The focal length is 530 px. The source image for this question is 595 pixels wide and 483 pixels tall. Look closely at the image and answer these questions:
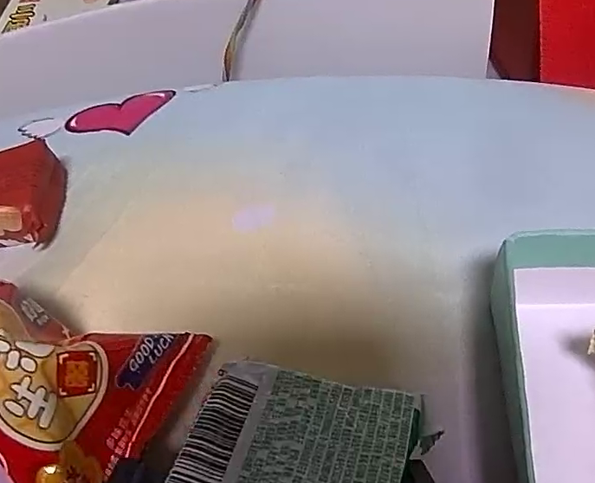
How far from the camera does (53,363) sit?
4.56 inches

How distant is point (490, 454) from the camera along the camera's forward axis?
0.415ft

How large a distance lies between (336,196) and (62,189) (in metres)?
0.117

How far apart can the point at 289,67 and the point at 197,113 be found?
80 mm

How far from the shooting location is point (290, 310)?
16.5 cm

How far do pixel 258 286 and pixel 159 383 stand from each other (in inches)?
1.98

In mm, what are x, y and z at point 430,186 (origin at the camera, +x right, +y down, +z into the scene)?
(51, -22, 202)

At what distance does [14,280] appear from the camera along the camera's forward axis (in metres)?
0.185

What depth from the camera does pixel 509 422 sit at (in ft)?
0.431

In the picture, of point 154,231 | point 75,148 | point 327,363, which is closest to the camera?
point 327,363

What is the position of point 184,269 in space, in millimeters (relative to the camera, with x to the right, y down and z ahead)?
(-39, 9, 180)

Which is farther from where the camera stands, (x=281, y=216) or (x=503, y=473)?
(x=281, y=216)

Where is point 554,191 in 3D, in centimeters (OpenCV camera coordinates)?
(10.3, -2.3, 19.8)

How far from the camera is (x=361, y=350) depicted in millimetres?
153

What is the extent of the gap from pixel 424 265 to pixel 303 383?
2.82 inches

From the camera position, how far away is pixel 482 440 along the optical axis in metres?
0.130

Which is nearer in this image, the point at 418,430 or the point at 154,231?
the point at 418,430

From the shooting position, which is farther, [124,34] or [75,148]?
[124,34]

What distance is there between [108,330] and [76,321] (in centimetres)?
1.4

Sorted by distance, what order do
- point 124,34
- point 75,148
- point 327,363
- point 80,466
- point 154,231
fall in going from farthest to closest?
point 124,34, point 75,148, point 154,231, point 327,363, point 80,466

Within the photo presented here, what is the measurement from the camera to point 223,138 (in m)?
0.232

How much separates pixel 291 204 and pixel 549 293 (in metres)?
0.097

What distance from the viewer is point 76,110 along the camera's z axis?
0.270 metres
